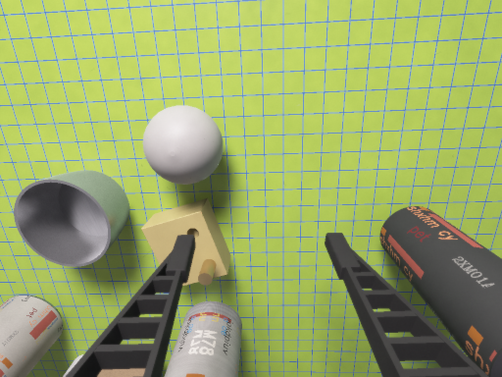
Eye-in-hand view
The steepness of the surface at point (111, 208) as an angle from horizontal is 87°.
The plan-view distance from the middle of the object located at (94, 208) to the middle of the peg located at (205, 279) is 11.7 centimeters.
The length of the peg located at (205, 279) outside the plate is 1.9 centimeters.
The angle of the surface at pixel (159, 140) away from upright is 65°.
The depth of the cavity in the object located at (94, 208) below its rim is 3.9 centimeters.
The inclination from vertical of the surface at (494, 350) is 2°.
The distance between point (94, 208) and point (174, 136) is 13.2 centimeters.
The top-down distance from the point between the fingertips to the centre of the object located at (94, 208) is 15.3 centimeters.
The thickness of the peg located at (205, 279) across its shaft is 1.2 centimeters.
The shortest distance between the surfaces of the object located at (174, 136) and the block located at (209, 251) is 2.5 centimeters.
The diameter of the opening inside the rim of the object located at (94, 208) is 7.0 centimeters.
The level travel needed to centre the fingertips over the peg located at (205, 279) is 6.9 centimeters.
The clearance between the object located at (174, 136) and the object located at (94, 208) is 4.8 centimeters.
